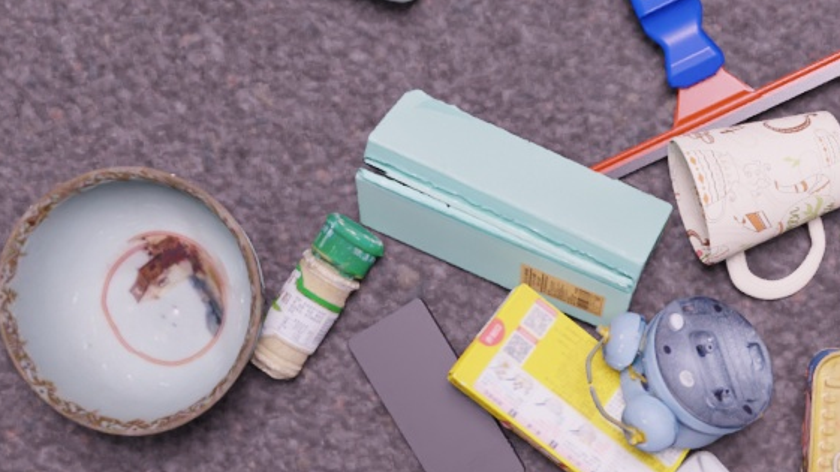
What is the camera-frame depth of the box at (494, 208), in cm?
86.7
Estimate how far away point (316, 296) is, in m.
0.86
